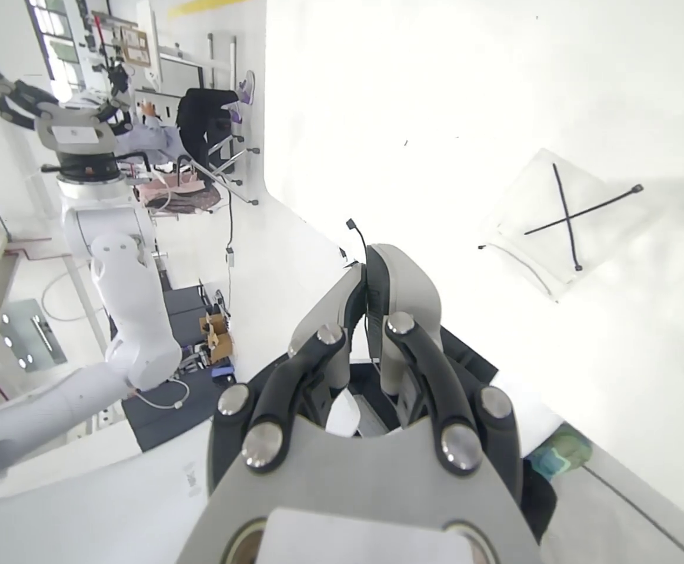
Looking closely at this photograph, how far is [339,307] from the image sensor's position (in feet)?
0.34

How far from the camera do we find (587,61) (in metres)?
0.18

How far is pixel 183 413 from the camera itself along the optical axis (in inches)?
152.50

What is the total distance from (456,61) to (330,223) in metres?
0.32

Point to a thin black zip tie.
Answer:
[350, 224]

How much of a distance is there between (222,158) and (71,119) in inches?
103.22

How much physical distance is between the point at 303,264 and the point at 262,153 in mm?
1091

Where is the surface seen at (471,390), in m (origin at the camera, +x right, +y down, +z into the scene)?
(0.038, 0.031, 0.075)

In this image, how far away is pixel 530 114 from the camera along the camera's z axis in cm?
21.6

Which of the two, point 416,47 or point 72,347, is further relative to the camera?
point 72,347

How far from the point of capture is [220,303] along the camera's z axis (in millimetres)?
4506

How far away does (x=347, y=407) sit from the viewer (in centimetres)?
47.0

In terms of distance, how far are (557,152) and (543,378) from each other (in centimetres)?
22.6

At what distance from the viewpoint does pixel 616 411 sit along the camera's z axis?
0.735 feet

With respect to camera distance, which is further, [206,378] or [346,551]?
[206,378]

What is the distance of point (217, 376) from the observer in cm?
416.9

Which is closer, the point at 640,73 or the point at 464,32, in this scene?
the point at 640,73

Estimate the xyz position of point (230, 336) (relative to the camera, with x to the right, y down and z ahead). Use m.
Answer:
(-1.805, 0.868, 4.593)
